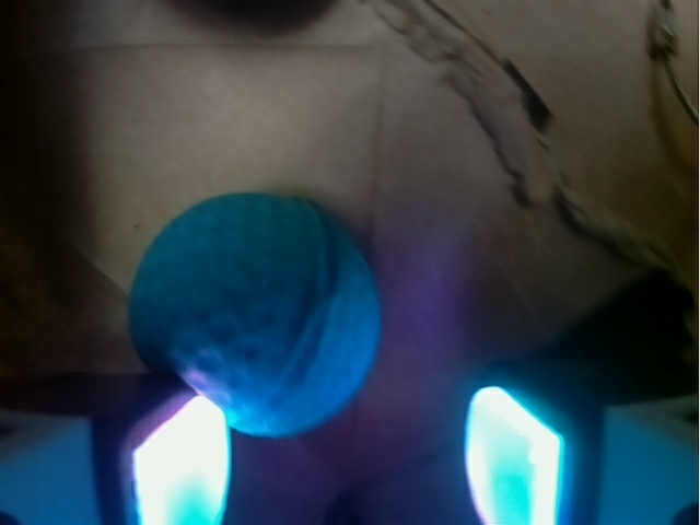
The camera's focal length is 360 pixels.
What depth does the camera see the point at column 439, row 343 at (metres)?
0.094
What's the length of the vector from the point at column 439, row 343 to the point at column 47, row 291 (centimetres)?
11.0
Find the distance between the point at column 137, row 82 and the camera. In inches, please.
3.3
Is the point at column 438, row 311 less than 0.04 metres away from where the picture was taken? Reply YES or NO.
NO
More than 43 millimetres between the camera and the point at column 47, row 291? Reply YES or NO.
YES
